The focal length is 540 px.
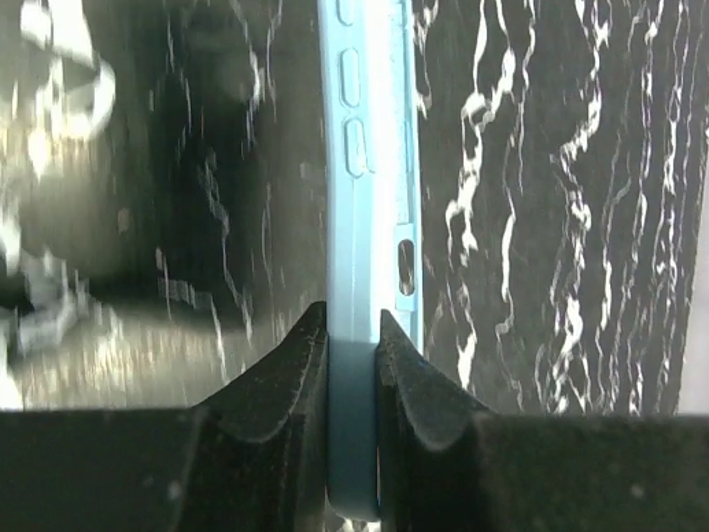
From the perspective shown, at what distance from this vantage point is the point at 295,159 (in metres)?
0.21

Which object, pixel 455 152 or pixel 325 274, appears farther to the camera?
pixel 455 152

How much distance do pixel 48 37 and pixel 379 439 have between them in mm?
140

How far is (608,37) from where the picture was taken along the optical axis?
0.36 meters

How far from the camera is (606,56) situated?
1.176 feet

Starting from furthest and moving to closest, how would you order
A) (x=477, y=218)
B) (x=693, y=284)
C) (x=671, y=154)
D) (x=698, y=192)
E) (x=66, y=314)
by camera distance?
(x=693, y=284)
(x=698, y=192)
(x=671, y=154)
(x=477, y=218)
(x=66, y=314)

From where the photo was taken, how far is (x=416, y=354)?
0.10 meters

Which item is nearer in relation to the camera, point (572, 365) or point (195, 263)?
point (195, 263)

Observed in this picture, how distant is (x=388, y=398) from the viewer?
0.09m

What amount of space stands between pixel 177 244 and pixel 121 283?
0.02 meters

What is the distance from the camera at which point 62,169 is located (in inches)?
6.15

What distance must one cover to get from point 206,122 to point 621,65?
0.32 metres

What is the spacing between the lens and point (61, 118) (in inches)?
6.04

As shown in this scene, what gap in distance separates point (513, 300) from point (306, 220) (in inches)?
6.58

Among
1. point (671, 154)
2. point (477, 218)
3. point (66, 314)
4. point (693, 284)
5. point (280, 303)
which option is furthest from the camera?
point (693, 284)

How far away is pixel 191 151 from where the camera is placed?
18.1 cm

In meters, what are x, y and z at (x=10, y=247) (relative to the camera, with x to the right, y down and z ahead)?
(-0.097, -0.005, 0.151)

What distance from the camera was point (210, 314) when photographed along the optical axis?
196mm

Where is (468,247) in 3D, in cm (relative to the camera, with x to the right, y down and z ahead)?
(6.2, -1.0, 29.0)

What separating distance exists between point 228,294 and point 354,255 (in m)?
0.10

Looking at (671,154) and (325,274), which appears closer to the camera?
(325,274)

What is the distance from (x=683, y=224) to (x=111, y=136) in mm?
524

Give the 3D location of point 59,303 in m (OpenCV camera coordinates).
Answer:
(-0.089, 0.011, 0.163)
